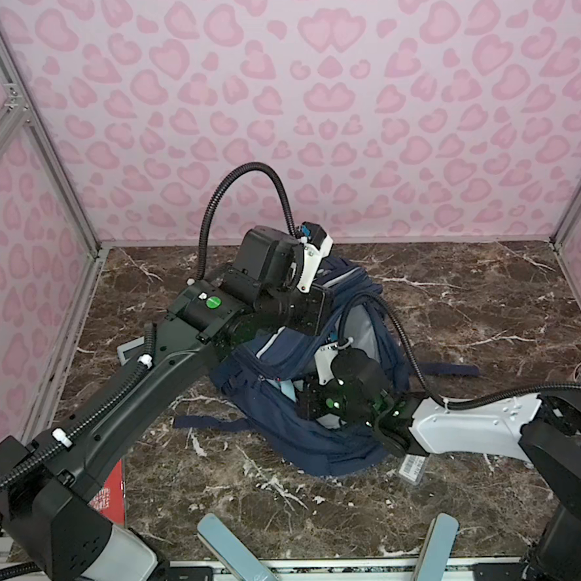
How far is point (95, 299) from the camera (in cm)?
113.1
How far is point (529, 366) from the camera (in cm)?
100.3
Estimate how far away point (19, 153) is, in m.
0.978
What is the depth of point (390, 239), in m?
1.259
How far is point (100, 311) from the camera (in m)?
1.104
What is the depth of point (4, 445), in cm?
42.9
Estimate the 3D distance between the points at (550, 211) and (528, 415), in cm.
84.6
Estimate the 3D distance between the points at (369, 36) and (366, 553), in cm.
89.4
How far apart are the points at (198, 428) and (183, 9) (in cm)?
75.7
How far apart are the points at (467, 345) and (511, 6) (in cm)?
64.3
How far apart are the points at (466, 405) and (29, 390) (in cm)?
87.0
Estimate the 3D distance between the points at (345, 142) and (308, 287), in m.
0.516
